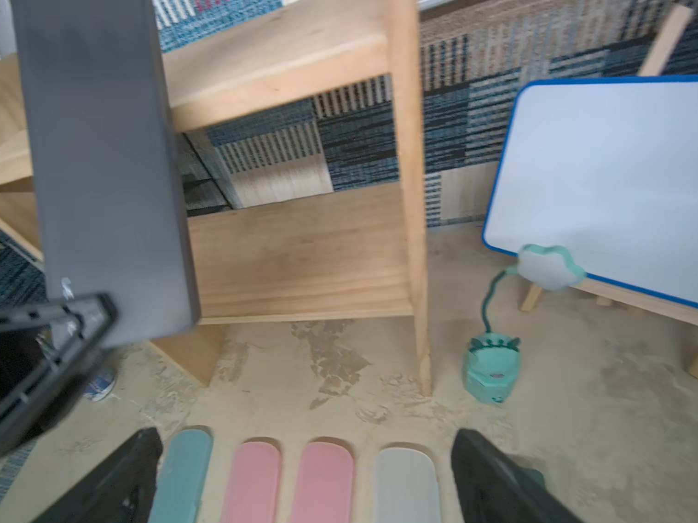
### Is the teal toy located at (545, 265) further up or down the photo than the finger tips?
Up.

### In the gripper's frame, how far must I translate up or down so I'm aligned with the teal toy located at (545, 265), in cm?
Down 2.7 cm.

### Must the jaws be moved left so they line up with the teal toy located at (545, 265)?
No.

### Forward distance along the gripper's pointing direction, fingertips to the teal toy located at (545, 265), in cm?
18.3 cm.

